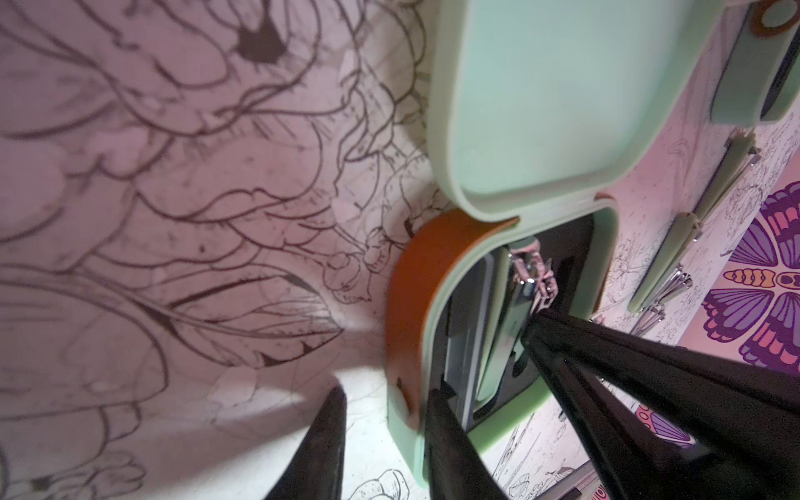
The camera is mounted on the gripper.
Operator: tool tip to the case lid, in tool frame
(in metres)
Robot: Right 0.042 m, up 0.091 m, forward 0.015 m.
